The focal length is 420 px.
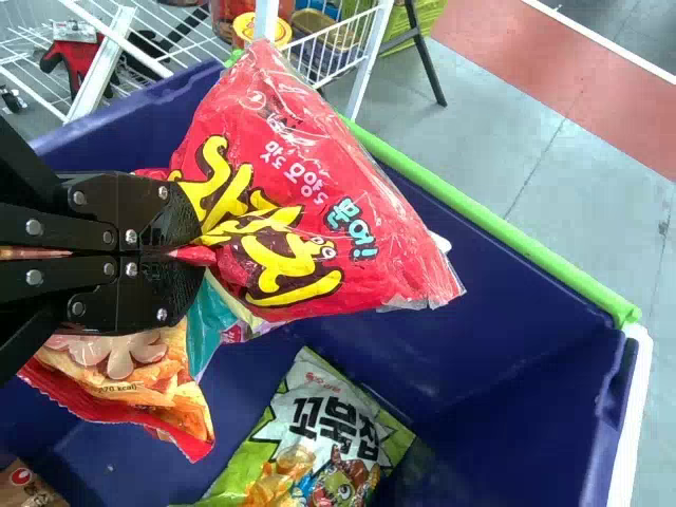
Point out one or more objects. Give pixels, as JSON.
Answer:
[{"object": "glossy snack bag", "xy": [327, 201]}]

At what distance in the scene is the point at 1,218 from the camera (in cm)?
9.5
